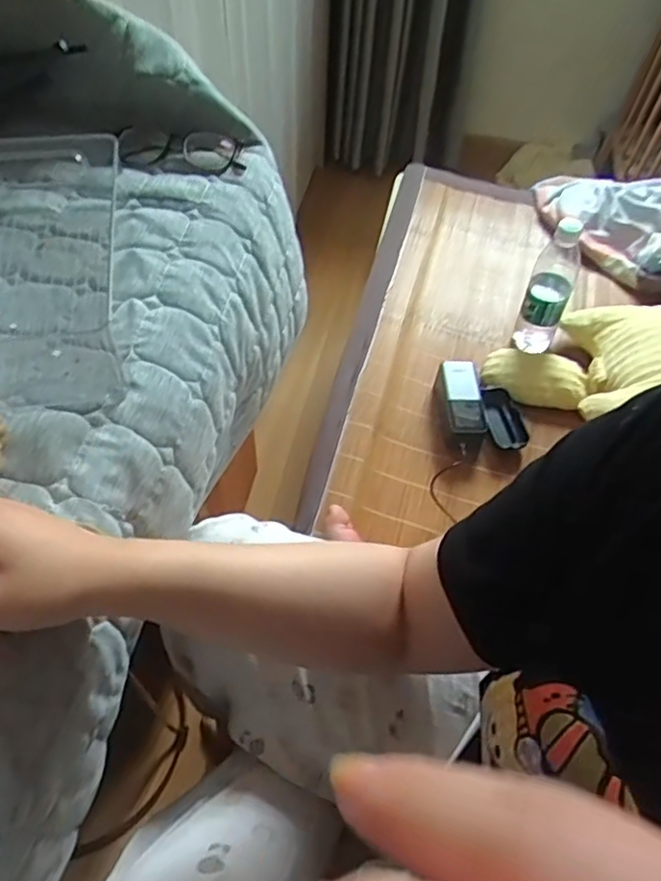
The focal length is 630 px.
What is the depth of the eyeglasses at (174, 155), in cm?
66.8
